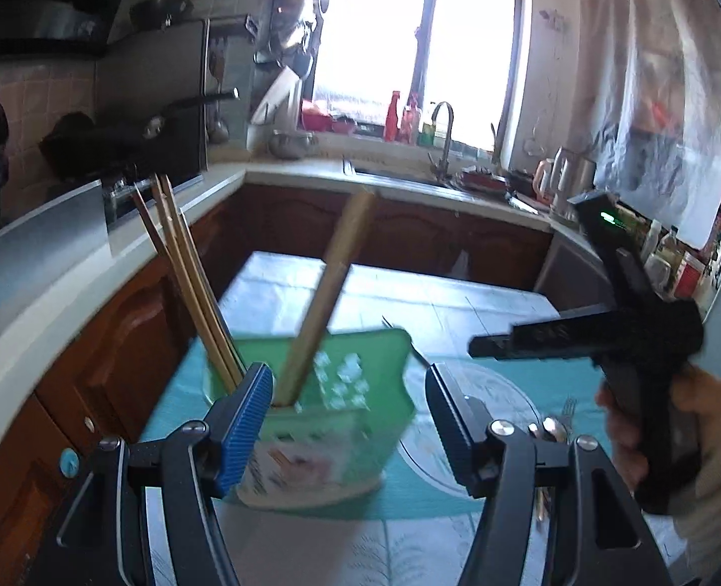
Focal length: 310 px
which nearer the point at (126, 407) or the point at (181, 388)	The point at (181, 388)
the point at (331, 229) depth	0.95 m
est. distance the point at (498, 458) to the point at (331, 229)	0.92 m
